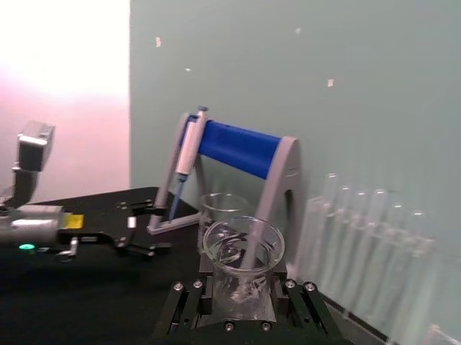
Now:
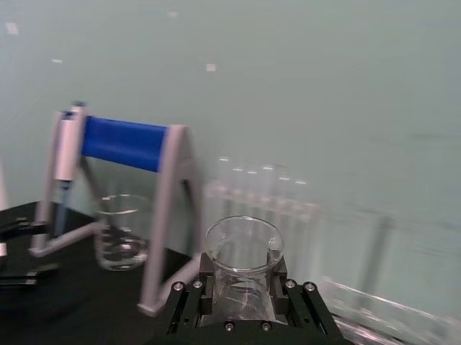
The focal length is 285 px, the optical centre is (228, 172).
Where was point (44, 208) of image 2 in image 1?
[163, 194]
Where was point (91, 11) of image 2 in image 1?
[224, 28]
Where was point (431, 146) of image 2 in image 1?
out of view
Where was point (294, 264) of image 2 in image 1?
[397, 301]
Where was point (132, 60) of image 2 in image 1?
[253, 72]
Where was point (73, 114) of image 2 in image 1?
[196, 117]
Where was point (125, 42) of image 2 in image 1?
[249, 55]
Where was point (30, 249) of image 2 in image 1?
[148, 227]
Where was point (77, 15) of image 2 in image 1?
[211, 31]
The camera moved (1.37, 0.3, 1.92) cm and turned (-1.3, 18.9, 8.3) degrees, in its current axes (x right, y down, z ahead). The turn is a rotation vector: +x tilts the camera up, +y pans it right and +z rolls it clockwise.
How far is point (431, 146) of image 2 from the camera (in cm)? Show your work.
Same point in image 1: out of view, so can't triangulate
Depth by eye ≈ 32.7 cm
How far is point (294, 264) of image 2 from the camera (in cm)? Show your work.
Same point in image 1: (397, 301)
Lens distortion: small
Without the rotation = (397, 301) rotated by (1.3, -18.9, -8.3) degrees = (300, 261)
Shift in x = 300 − 294 = 6 px, too small to triangulate
Depth by eye ≈ 44.8 cm
